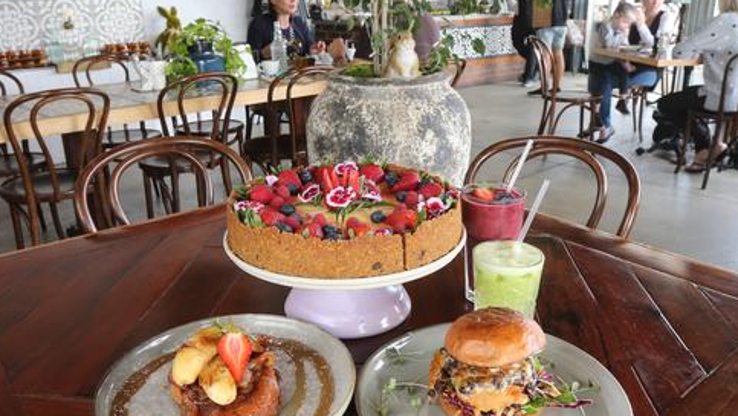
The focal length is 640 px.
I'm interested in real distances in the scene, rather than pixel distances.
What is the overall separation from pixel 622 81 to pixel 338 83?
14.3ft

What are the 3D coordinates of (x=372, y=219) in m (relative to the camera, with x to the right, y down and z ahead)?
(0.00, 0.02, 1.06)

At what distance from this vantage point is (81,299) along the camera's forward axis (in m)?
1.16

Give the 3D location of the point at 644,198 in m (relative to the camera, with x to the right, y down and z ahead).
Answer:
(1.69, -0.06, 3.95)

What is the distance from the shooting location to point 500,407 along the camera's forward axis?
2.50 feet

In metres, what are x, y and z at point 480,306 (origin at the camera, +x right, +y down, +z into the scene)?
(0.18, 0.16, 1.05)

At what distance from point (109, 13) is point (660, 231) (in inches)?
175

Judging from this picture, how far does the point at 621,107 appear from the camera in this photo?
6.35 meters

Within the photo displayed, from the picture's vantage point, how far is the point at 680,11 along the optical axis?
6.74 m

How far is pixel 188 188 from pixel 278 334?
349cm

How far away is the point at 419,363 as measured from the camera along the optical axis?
0.91 meters

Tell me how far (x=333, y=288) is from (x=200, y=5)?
5271 millimetres

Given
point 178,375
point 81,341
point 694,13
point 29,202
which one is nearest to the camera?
point 178,375

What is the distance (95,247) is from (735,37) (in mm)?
4157

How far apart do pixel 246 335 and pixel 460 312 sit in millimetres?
427

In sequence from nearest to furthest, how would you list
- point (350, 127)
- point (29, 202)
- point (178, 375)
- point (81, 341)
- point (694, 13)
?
point (178, 375), point (81, 341), point (350, 127), point (29, 202), point (694, 13)

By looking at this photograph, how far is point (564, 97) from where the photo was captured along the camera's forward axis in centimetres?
475

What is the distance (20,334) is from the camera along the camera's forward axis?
1.04 meters

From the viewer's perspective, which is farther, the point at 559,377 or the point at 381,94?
the point at 381,94

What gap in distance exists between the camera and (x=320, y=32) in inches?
287

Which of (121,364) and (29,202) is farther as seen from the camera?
(29,202)

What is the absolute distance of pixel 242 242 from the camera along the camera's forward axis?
3.44 ft
